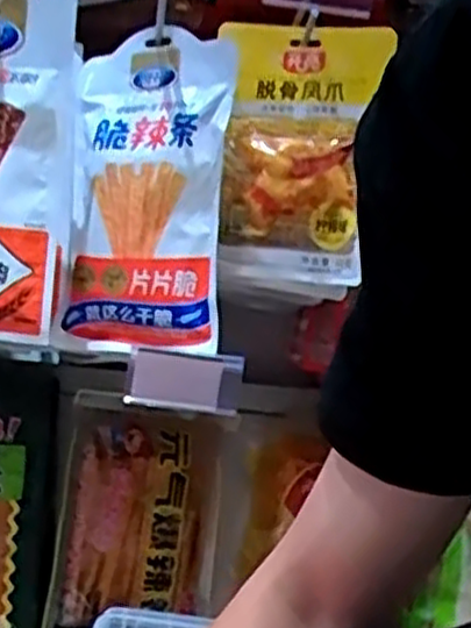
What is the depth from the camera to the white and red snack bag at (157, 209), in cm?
67.7
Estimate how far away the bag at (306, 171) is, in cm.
66.3
